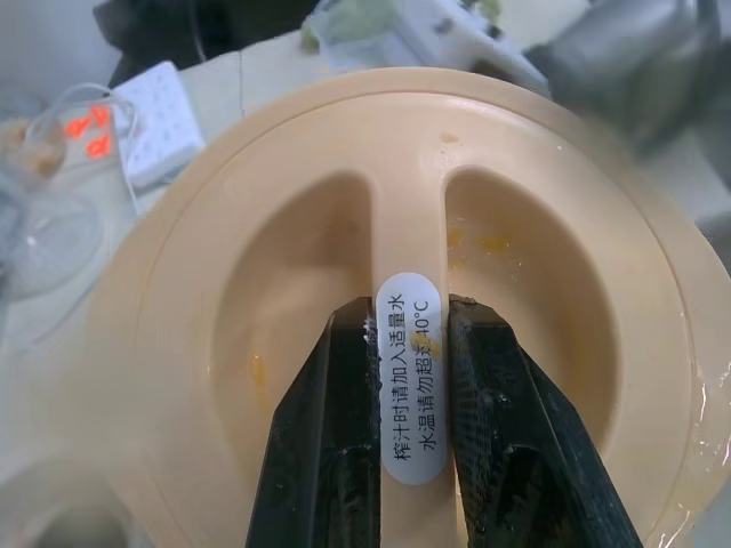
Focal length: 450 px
[request] What's the camera's distance to the white label at 409,394?
[reply] 8.4 centimetres.
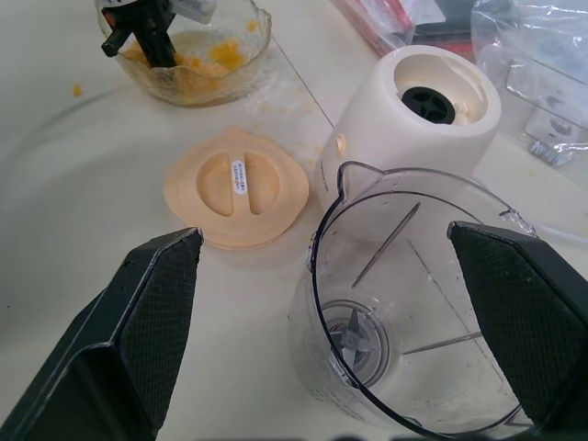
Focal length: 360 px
[request] What's the camera's distance to the spot at pixel 160,23?
[reply] 33.2 centimetres.
